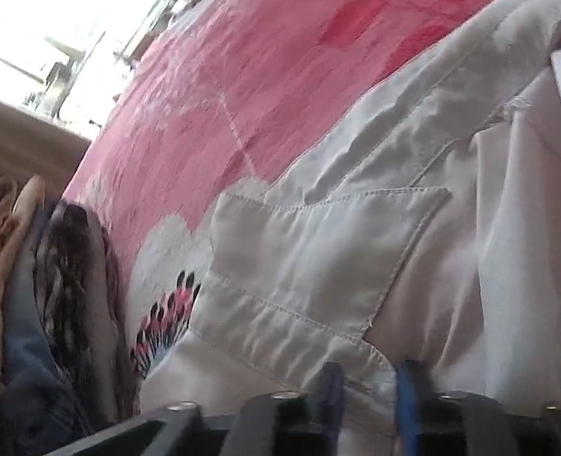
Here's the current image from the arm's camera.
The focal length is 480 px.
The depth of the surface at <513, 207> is 11.1 centimeters.
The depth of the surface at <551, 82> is 11.4 centimeters.
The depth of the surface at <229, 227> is 22.1 centimeters.
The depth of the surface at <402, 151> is 16.6 centimeters.
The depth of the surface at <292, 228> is 19.5 centimeters.
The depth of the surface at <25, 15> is 195.1 centimeters.
